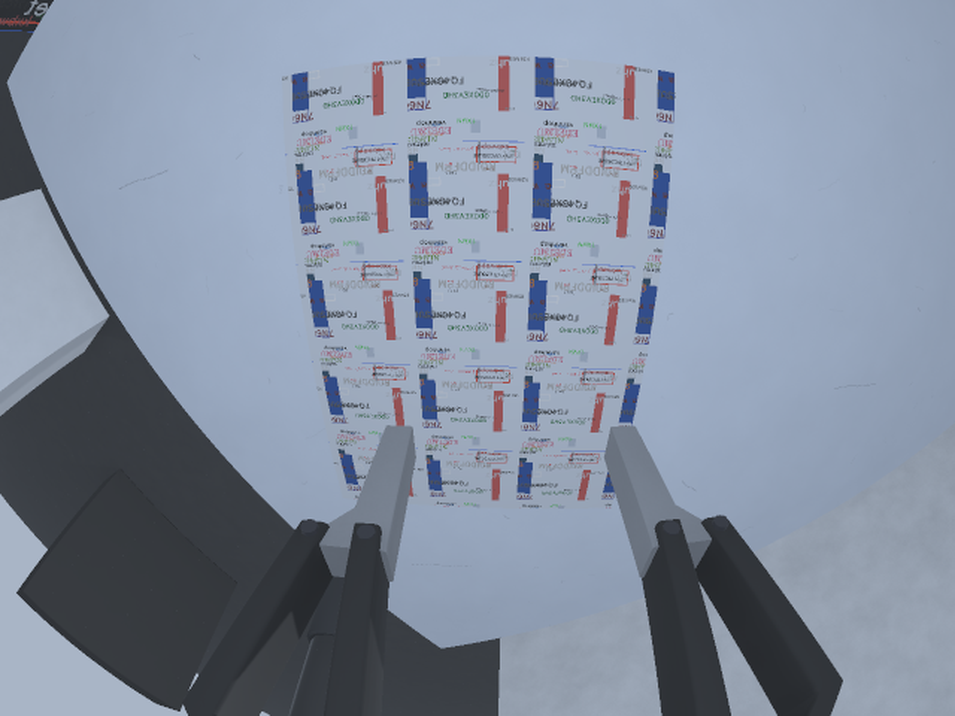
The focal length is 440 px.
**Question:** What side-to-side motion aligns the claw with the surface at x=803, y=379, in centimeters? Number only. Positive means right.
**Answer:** 22

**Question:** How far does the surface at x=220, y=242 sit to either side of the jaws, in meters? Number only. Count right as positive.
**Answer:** -0.17

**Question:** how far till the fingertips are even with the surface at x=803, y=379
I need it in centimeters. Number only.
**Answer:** 11

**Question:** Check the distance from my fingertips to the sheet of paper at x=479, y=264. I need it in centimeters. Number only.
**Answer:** 12

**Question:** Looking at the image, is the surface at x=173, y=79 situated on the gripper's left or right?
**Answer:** left

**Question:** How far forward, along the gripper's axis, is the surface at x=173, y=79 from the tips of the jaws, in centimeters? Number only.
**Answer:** 13

